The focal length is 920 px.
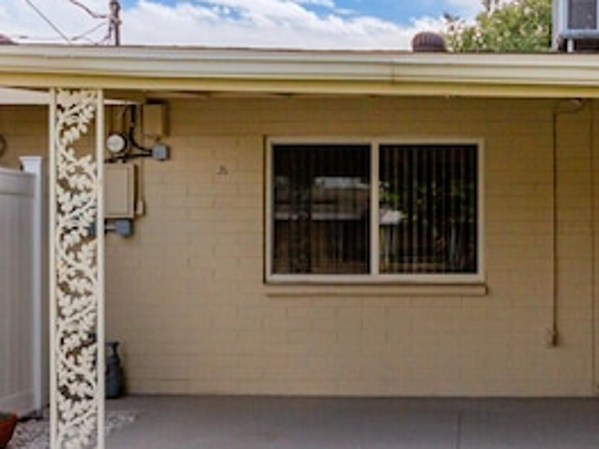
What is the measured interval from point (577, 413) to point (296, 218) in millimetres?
2861

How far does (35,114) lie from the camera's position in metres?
8.17

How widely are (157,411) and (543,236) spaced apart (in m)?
3.42

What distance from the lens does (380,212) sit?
780 cm

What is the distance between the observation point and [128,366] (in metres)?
8.17

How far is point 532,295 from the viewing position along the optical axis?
24.8 ft

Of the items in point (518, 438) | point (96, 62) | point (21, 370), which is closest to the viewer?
point (96, 62)

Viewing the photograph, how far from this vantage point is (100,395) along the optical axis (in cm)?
493

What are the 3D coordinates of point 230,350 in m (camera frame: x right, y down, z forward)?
(-0.57, 1.08, 8.03)

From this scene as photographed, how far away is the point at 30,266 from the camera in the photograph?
7462 mm

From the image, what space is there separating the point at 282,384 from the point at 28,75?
389 cm

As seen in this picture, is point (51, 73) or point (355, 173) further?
point (355, 173)

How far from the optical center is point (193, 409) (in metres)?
7.45

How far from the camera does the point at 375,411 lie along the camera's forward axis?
7187 mm

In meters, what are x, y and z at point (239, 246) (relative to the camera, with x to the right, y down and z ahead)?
(-0.49, 0.18, 7.99)

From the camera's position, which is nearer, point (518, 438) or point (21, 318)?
point (518, 438)

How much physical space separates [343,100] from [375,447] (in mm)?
3110

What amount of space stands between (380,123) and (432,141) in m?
0.47

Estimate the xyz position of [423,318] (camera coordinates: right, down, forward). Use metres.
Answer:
(1.05, 0.80, 7.71)

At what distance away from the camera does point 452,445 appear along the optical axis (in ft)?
19.6

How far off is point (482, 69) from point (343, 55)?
2.36 feet

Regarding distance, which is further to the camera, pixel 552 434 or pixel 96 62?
pixel 552 434

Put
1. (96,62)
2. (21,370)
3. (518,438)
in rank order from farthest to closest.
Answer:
(21,370) → (518,438) → (96,62)
